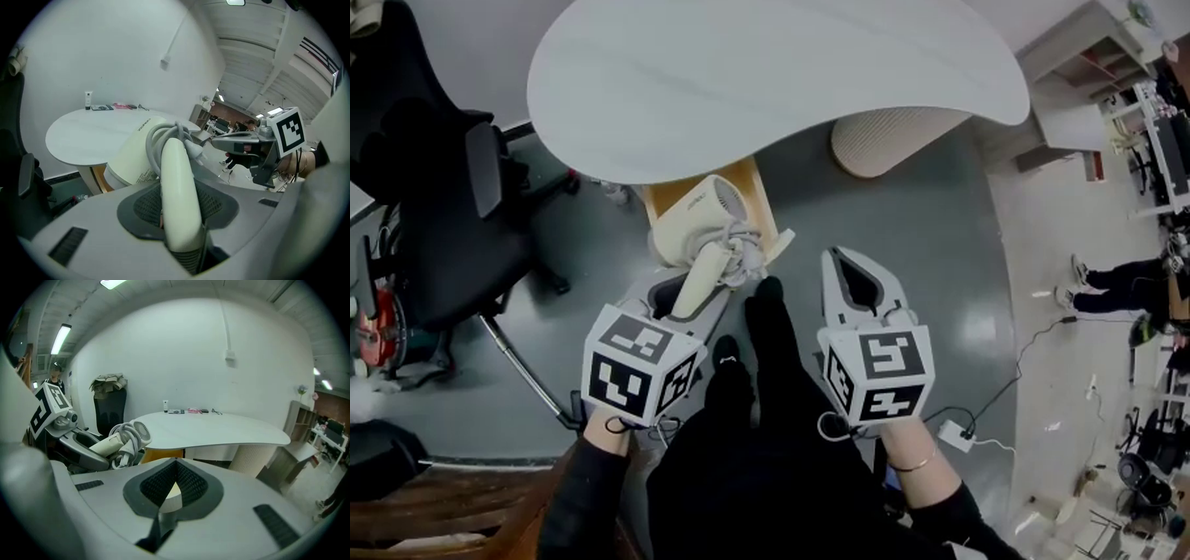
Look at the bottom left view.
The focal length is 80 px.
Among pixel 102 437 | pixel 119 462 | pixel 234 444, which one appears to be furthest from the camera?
pixel 102 437

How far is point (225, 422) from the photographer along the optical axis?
55.1 centimetres

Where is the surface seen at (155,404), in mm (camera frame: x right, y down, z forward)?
(-225, -153, 891)

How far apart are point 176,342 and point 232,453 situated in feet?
4.549

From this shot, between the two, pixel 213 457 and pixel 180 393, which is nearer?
pixel 180 393

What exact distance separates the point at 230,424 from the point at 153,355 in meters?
0.958

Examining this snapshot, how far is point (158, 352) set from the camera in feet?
2.332

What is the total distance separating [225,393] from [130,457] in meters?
0.850

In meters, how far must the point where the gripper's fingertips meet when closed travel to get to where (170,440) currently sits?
0.253

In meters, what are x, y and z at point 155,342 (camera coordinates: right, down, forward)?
(-0.215, -0.801, 0.676)

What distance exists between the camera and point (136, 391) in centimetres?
89.6

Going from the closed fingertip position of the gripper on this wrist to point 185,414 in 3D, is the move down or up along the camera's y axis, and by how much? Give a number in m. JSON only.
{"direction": "up", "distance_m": 0.088}

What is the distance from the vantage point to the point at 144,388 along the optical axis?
0.861 m

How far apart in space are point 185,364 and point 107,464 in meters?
0.860

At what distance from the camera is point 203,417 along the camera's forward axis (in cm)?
65.3

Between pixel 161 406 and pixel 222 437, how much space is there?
2.242ft

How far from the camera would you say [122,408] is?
80.6cm

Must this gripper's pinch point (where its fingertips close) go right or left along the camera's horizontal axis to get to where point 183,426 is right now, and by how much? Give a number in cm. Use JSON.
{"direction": "right", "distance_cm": 5.1}

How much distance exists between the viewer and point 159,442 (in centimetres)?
34.1

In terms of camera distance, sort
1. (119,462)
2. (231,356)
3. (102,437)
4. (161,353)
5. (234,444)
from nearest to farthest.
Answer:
(119,462), (234,444), (231,356), (161,353), (102,437)

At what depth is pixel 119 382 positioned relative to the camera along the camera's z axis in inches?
27.75

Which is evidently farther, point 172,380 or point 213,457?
point 213,457

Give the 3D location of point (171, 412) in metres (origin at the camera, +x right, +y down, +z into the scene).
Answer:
(-0.046, -0.051, 0.737)

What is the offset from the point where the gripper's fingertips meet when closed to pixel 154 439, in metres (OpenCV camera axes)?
(-0.092, 0.044, 0.253)

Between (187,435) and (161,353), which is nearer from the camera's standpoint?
(187,435)

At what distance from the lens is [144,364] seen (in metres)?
0.774

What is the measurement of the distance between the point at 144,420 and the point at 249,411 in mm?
992
